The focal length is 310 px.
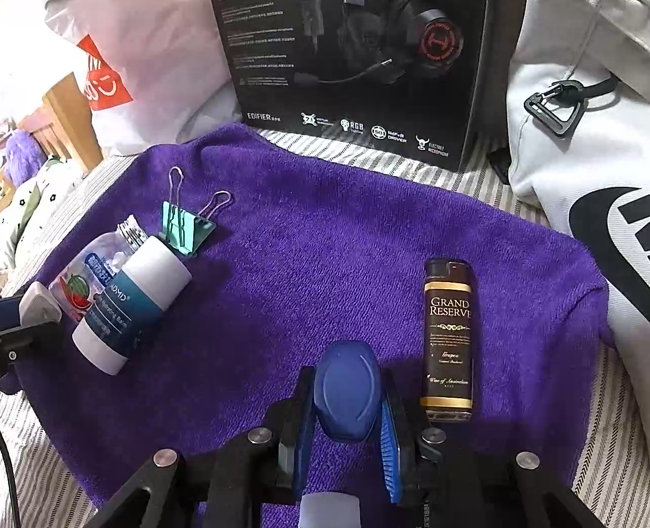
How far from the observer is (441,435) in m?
0.07

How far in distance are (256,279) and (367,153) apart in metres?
0.14

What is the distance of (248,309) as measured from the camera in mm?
158

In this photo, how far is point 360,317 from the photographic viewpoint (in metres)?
0.15

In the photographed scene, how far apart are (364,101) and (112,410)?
0.855ft

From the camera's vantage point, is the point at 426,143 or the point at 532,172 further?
the point at 426,143

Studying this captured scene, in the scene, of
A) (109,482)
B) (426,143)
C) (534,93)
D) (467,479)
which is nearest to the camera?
(467,479)

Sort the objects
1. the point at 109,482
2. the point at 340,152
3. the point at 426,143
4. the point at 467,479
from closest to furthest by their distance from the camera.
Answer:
the point at 467,479 < the point at 109,482 < the point at 426,143 < the point at 340,152

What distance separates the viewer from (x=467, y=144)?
196 millimetres

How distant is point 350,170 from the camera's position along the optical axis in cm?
16.4

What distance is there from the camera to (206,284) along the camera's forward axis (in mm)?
171

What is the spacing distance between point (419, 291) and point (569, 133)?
12.2 centimetres

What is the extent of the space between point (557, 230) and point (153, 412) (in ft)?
0.78

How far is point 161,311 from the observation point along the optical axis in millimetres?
152

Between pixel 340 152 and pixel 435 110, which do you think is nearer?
pixel 435 110

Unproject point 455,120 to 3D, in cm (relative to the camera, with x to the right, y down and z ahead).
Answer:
(8.6, -10.0, 18.2)

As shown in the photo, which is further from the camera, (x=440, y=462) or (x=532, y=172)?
(x=532, y=172)

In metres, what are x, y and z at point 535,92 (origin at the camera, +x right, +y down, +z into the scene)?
(0.119, -0.106, 0.131)

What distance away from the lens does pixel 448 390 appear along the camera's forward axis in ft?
0.37

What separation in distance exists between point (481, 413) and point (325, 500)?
0.248 feet

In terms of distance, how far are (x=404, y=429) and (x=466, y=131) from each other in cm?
19.2

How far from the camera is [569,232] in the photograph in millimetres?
126

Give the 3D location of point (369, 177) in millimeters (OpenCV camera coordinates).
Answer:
(23, -46, 160)
